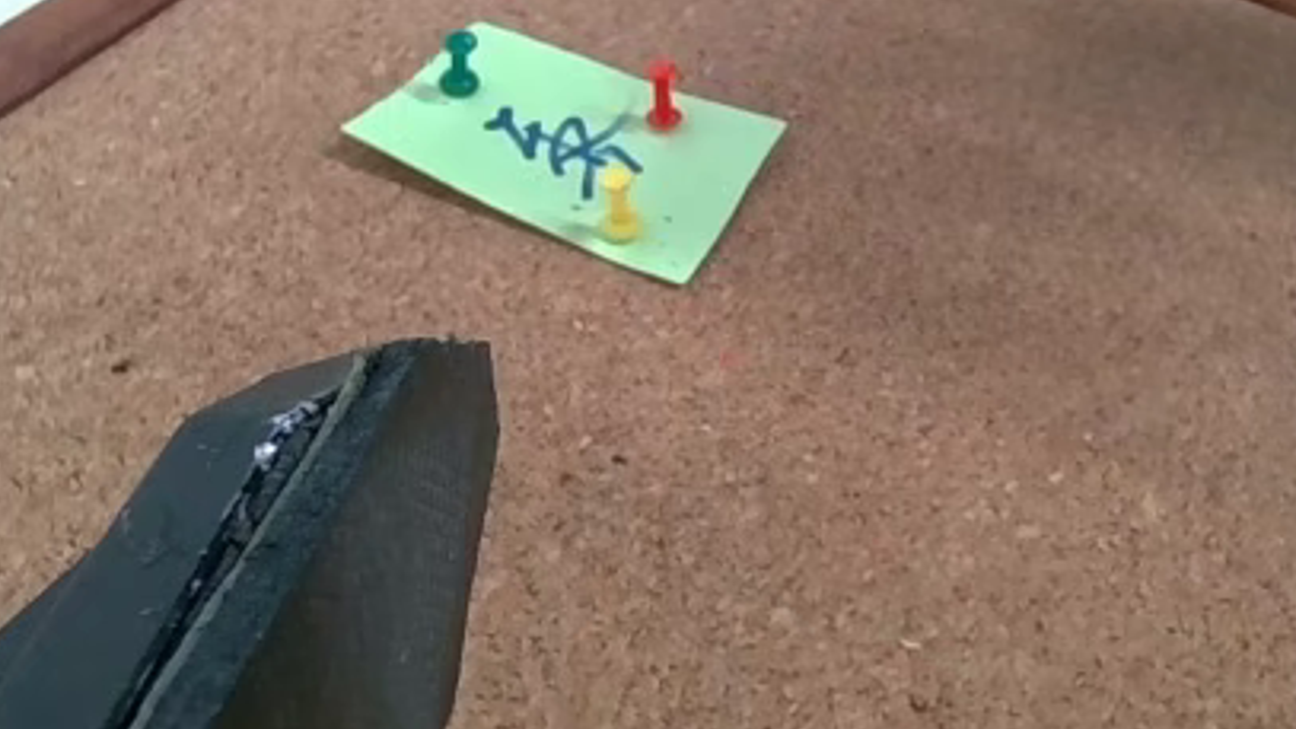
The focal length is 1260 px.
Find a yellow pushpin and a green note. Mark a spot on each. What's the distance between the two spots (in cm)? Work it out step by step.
Yellow pushpin: pixel (619, 227), depth ≈ 23.3 cm
Green note: pixel (555, 116), depth ≈ 25.7 cm
Difference in the image plane ≈ 2.9 cm
Depth difference = 25.7 − 23.3 = 2.4 cm
Distance = √(difference in the image plane² + depth difference²) = √(2.9² + 2.4²) = 3.8 cm
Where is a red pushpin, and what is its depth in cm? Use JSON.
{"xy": [660, 116], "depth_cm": 25.9}
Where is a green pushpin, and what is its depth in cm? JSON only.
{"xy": [463, 77], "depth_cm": 25.7}
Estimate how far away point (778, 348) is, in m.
0.22
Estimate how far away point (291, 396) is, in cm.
8.0
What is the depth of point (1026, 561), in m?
0.20
